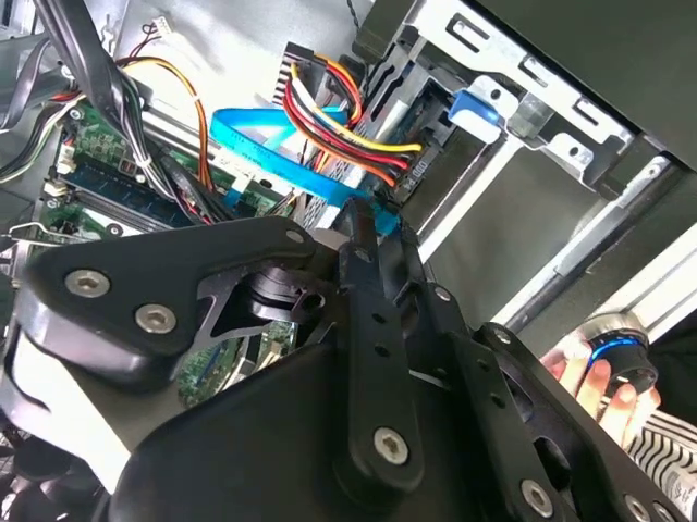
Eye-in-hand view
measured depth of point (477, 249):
9.8 in.
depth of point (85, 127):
10.9 in.
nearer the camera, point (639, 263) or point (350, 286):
Point (350, 286).
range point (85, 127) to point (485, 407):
11.7 in.
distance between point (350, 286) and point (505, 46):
3.1 in.
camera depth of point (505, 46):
4.6 in.
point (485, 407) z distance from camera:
3.2 in.
